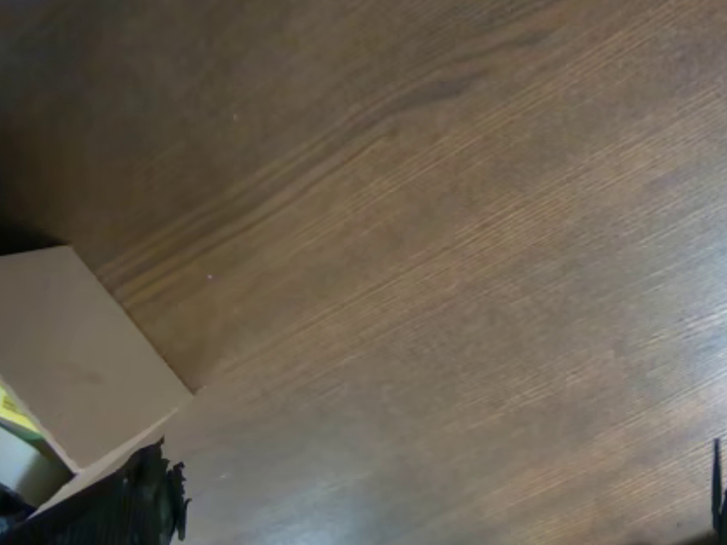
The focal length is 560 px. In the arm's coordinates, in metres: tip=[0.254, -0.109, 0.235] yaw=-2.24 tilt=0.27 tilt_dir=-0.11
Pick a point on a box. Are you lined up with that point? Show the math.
Box: at (23, 305)
Going straight down, the gripper lands at: (513, 257)
Error right in the picture: about -0.278 m
Error up in the picture: about -0.025 m
Picture right, in the arm's axes = (cos(yaw), sin(yaw)) = (cos(-2.24), sin(-2.24)) = (-0.620, -0.784)
Picture up, in the arm's axes = (-sin(yaw), cos(yaw)) = (0.784, -0.620)
Move = error right * picture right + error up * picture up = -0.278 * (-0.620, -0.784) + (-0.025) * (0.784, -0.620) = (0.153, 0.233) m
New position = tip + move = (0.254, -0.109) + (0.153, 0.233) = (0.407, 0.124) m
Distance to move = sqrt(0.153^2 + 0.233^2) = 0.279 m
Lined up (within 0.02 m)? 0.279 >= 0.02, so no
